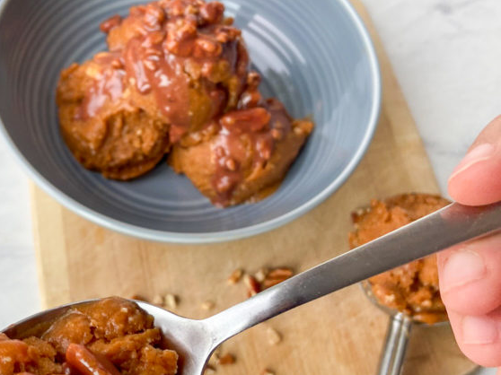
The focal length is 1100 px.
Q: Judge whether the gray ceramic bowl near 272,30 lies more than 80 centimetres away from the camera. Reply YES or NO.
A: NO
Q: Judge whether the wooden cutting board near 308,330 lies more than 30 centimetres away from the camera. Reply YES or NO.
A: YES
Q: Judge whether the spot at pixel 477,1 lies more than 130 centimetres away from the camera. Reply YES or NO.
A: NO
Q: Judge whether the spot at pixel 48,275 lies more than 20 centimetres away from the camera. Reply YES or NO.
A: YES
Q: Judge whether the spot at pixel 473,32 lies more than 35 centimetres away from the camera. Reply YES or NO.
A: YES
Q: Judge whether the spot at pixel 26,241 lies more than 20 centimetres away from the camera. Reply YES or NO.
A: YES
